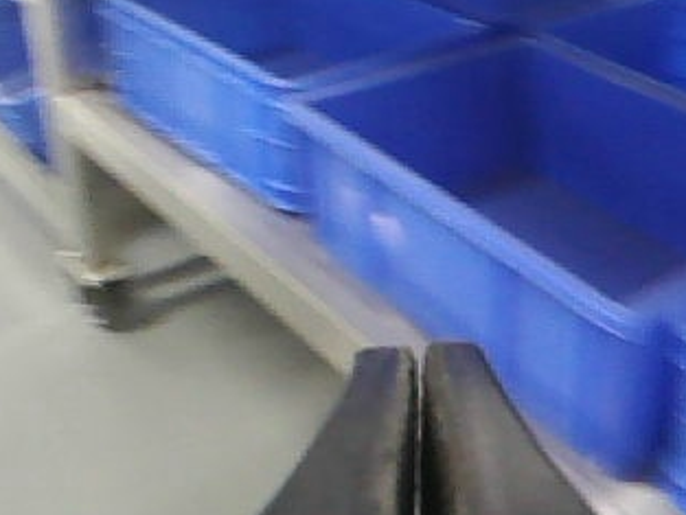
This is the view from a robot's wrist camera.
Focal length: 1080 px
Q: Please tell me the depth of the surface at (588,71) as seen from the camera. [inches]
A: 45.8 inches
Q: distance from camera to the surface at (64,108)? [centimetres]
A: 148.9 centimetres
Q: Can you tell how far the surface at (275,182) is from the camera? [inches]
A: 46.9 inches
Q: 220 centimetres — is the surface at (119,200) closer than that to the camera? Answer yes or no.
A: yes
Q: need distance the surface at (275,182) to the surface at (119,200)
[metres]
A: 0.493 metres
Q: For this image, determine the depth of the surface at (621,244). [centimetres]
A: 114.4 centimetres
